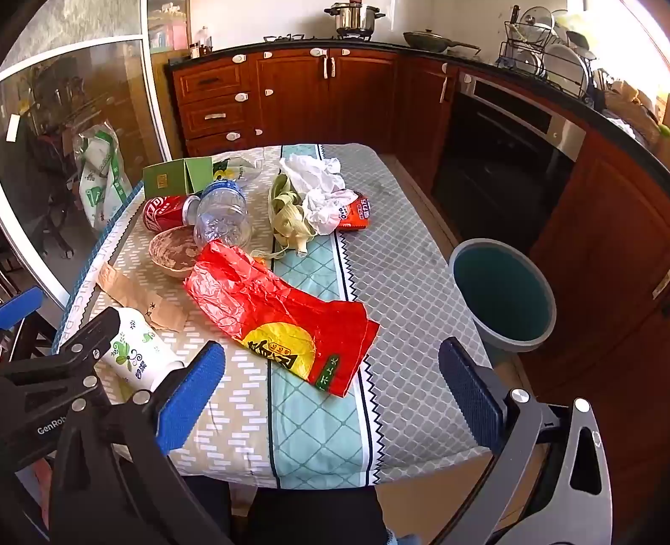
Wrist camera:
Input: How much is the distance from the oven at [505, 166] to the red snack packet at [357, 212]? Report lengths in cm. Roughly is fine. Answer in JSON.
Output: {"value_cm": 62}
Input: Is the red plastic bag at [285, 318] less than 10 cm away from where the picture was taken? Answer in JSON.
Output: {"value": false}
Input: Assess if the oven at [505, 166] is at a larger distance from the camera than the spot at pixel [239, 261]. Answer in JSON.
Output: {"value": true}
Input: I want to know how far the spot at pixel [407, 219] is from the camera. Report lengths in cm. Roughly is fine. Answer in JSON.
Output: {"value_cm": 38}
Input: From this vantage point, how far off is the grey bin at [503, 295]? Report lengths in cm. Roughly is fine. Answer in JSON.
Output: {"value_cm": 49}
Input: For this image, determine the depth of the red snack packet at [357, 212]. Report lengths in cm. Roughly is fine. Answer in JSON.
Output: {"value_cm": 34}
